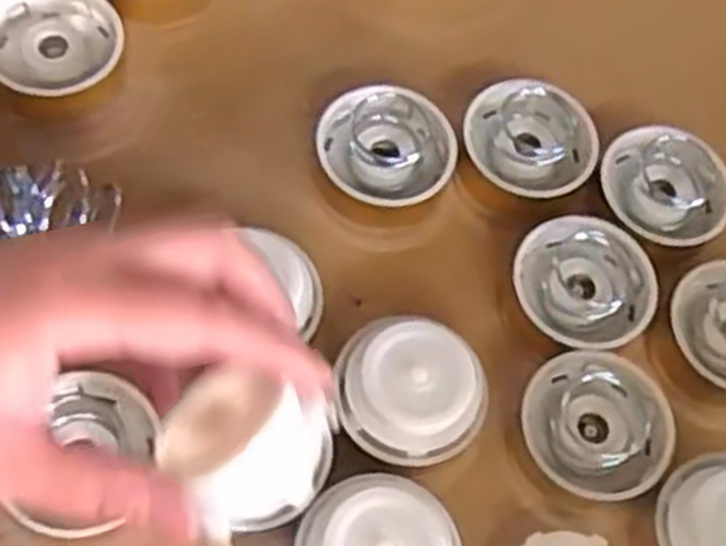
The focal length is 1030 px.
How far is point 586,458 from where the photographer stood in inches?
17.76

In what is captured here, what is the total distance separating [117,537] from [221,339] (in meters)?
0.17

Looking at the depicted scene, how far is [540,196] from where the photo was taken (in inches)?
19.52

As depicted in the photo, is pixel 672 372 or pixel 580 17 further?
pixel 580 17

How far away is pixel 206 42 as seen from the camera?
55.3 cm

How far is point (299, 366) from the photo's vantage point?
31.9 centimetres

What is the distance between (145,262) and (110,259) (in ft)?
0.03

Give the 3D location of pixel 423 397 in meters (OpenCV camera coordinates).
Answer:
(0.025, 0.052, 0.427)

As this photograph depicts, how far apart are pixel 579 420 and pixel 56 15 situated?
33.2cm

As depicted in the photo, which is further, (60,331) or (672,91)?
(672,91)

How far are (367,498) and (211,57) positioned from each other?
0.858 feet

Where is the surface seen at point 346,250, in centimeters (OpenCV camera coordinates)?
(-0.8, -1.1, 51.1)

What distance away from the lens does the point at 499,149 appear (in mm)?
517

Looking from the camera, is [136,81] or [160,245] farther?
[136,81]

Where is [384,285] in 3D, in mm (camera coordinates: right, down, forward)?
(10, 6, 507)

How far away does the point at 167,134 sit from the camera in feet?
1.74

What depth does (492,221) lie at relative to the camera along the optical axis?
520mm

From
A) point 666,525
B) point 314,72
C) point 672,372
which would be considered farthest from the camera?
point 314,72

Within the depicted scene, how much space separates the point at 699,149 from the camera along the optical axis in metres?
0.50

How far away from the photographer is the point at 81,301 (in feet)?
0.97

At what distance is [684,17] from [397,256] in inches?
9.33

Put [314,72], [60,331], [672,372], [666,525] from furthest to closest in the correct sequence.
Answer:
[314,72], [672,372], [666,525], [60,331]

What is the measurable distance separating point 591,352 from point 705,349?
0.06m
